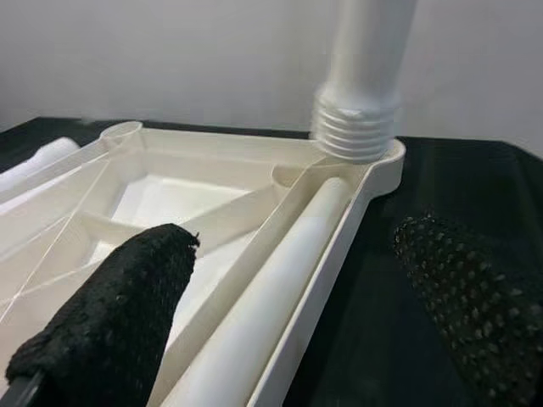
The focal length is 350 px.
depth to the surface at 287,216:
0.25 m
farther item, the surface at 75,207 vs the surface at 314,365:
The surface at 75,207
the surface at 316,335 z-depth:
0.20 m
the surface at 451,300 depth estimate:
0.07 m
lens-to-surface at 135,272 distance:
0.07 m
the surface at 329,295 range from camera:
0.22 m
